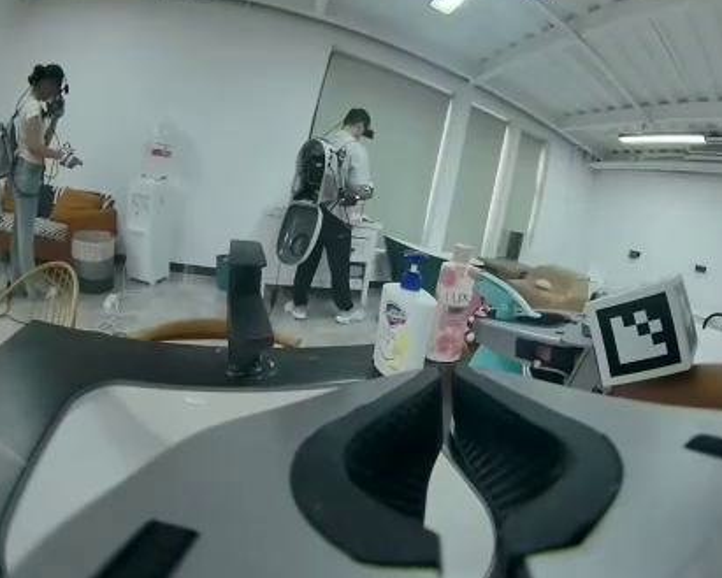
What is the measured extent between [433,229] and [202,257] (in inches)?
98.55

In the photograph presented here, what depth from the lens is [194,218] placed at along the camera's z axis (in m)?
2.443

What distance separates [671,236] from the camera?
2.089m

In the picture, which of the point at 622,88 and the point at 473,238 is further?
the point at 473,238

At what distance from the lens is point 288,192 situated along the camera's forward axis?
257.1 cm

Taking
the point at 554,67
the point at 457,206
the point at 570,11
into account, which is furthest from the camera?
the point at 457,206

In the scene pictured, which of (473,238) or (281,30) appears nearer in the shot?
(281,30)

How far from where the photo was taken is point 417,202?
299.5 centimetres

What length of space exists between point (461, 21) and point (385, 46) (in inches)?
36.00

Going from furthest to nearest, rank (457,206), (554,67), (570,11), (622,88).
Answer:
(457,206) → (554,67) → (622,88) → (570,11)

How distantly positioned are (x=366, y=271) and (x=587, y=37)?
9.168 ft

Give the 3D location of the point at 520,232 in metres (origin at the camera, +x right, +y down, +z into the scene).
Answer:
(2.382, -0.788, 3.422)

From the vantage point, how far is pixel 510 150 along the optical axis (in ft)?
9.276

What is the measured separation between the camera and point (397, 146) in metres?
2.685

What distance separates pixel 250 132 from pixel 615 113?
13.700ft

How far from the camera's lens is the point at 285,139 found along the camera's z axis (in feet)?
7.773

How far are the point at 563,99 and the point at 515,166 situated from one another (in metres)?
1.139

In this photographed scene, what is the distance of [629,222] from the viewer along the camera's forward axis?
2703 mm

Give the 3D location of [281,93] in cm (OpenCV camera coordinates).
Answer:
(-88.0, -180.9, 218.3)

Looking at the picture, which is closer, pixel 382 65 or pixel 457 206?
pixel 382 65

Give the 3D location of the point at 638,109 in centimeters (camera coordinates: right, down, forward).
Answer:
(282.4, -178.9, 133.7)

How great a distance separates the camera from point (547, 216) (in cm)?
332.1

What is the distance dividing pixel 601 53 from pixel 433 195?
240.7cm
